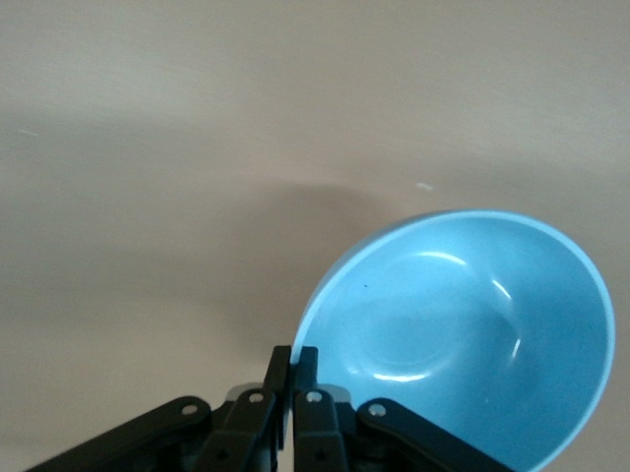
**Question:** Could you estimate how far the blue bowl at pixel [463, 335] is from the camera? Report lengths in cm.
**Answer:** 19.2 cm

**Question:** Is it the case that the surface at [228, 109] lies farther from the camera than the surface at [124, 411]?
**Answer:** no

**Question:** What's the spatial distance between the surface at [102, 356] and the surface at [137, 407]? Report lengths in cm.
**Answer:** 4.9 cm

